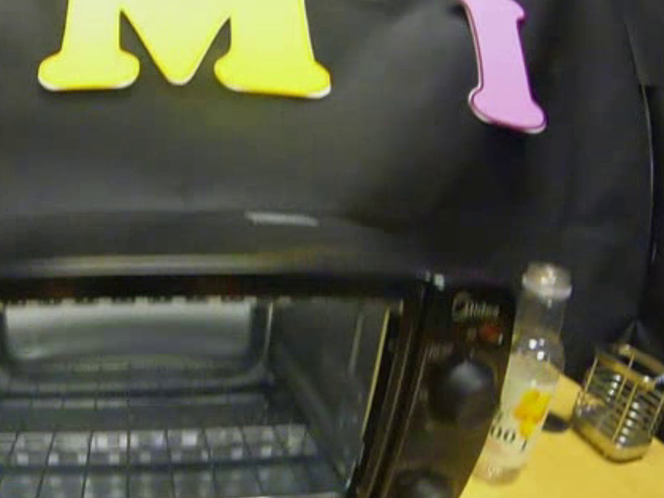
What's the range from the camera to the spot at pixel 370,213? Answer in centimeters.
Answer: It's roughly 59.5 centimeters from the lens.
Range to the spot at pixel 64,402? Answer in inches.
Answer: The camera is 11.8 inches from the spot at pixel 64,402.
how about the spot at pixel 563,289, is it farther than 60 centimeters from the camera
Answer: No.
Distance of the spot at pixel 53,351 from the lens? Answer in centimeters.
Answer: It's roughly 35.1 centimeters from the lens.
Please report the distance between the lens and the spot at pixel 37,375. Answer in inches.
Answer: Its depth is about 13.0 inches.
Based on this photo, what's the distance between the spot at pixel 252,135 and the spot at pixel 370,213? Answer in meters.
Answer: Roughly 0.165 meters.
